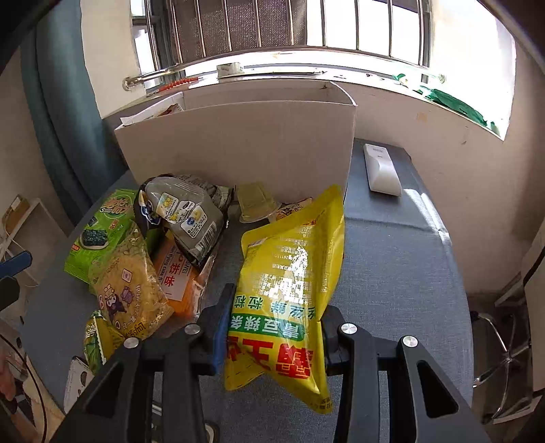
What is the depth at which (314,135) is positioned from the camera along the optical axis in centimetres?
17.4

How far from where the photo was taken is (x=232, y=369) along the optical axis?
0.088 meters

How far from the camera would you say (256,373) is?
0.280ft

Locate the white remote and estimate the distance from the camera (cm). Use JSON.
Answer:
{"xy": [380, 168], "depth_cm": 24.3}

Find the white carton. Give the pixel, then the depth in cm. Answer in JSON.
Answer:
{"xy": [238, 143], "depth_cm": 19.2}

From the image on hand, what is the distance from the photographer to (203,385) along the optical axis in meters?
0.120

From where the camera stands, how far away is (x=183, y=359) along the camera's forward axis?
0.201 feet

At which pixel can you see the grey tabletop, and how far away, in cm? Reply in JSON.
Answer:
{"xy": [391, 266], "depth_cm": 17.5}

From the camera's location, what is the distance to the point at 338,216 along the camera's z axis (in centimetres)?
11.9

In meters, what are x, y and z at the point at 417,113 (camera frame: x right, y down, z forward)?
(0.305, -0.249, 0.293)

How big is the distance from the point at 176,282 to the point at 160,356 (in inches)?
4.29

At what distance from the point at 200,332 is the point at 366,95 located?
0.448m

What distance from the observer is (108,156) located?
506mm

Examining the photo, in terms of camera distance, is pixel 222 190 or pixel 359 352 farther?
pixel 222 190

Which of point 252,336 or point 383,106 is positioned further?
point 383,106

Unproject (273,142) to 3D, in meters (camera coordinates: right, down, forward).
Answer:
(0.004, -0.089, 0.186)

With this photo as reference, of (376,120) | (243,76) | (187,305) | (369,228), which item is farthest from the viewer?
(243,76)

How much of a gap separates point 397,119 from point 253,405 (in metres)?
0.495

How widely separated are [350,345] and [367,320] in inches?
3.62

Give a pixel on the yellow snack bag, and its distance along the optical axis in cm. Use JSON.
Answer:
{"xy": [290, 272], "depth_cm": 10.4}

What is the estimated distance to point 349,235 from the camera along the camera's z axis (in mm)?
205
